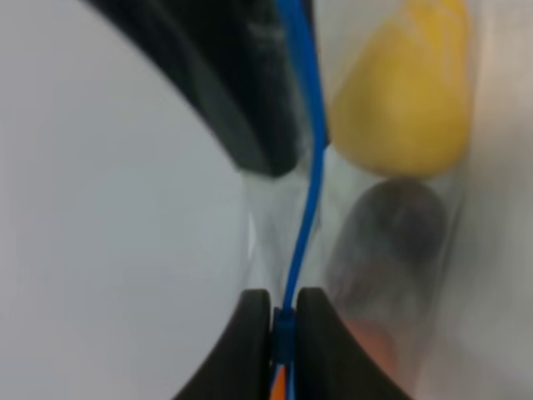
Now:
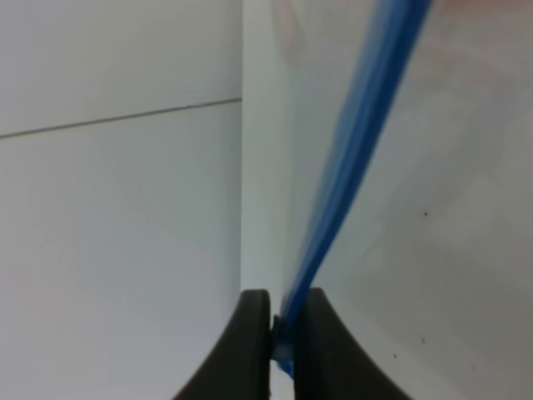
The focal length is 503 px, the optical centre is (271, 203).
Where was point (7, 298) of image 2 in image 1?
out of view
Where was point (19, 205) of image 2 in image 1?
out of view
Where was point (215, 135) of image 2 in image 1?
out of view
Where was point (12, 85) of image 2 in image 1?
out of view
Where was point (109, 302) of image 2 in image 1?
out of view
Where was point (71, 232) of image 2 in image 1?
out of view
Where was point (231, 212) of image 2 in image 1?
out of view
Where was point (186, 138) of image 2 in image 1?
out of view
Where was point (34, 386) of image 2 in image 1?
out of view
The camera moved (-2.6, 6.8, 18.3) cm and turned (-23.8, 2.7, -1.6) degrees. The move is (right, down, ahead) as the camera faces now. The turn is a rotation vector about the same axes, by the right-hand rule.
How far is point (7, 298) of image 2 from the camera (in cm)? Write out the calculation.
In image 1: out of view, so can't triangulate
Estimated depth ≈ 47.2 cm
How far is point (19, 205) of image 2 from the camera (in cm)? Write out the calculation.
In image 1: out of view, so can't triangulate
Estimated depth ≈ 43.9 cm
